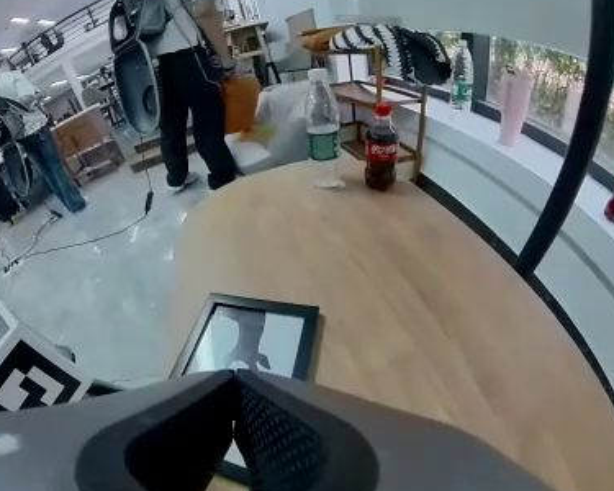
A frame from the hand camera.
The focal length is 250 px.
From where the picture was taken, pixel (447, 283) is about 13.0 inches away.
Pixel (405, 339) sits 10.9 inches from the camera.
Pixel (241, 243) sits 16.5 inches from the camera.
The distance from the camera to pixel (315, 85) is 16.0 inches.
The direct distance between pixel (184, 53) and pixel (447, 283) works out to 55.1 inches.
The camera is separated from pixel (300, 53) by 71.3 inches.
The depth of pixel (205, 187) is 61.2 inches.
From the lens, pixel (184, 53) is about 37.2 inches away.
